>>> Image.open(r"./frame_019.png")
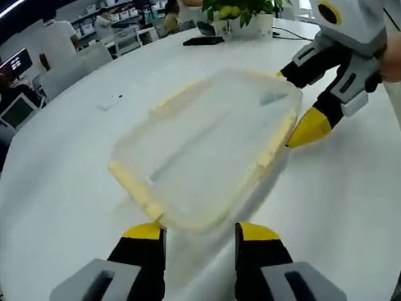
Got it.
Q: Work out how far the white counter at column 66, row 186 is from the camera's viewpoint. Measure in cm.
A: about 20.7 centimeters
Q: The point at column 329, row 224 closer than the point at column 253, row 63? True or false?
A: true
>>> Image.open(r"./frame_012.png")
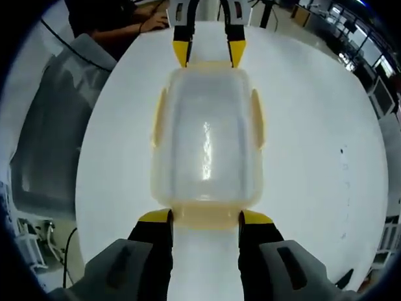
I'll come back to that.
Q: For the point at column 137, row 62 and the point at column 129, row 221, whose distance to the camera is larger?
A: the point at column 137, row 62
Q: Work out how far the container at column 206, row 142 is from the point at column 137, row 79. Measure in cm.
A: about 22.0 centimeters
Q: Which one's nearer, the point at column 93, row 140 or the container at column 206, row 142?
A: the container at column 206, row 142
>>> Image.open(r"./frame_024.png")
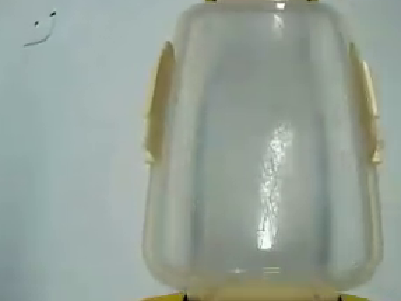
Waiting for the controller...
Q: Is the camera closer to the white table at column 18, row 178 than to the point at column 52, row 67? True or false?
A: true
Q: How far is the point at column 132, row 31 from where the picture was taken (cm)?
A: about 33.0 centimeters
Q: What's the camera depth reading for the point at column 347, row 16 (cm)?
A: about 28.1 centimeters
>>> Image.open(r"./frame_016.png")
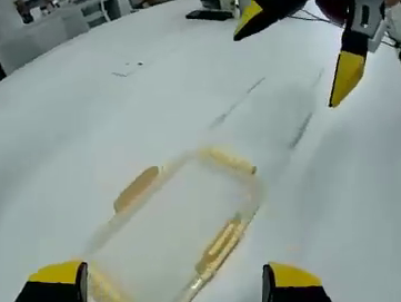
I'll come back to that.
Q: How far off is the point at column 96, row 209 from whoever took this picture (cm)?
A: about 23.6 centimeters
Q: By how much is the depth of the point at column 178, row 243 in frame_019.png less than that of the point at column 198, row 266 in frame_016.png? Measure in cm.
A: 2.3 centimeters
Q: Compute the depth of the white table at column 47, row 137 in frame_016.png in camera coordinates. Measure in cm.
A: about 33.8 centimeters
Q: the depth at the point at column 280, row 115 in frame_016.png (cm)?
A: about 32.9 centimeters
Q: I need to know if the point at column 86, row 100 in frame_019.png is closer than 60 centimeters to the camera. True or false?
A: true
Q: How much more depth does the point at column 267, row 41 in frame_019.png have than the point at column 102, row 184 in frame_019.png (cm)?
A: about 34.0 centimeters
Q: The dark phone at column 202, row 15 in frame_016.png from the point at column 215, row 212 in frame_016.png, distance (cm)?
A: about 77.3 centimeters
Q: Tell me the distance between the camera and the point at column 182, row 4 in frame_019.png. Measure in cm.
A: about 110.5 centimeters
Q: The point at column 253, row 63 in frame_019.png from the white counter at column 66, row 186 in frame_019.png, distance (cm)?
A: about 47.3 centimeters
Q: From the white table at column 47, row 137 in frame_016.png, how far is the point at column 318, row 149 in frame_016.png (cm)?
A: about 41.6 centimeters
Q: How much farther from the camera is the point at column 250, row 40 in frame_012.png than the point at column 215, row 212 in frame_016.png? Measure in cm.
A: 6.7 centimeters
